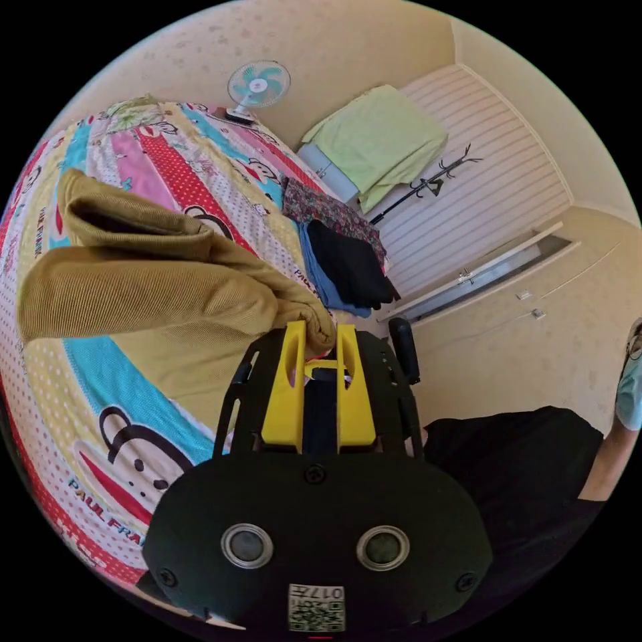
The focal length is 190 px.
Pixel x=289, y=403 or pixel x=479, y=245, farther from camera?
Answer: pixel x=479, y=245
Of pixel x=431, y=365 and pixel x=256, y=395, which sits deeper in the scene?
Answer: pixel x=431, y=365
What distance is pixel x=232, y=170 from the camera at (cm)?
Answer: 40.4
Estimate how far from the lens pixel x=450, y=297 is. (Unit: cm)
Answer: 136.4
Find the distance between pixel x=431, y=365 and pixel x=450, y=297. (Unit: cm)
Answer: 72.9
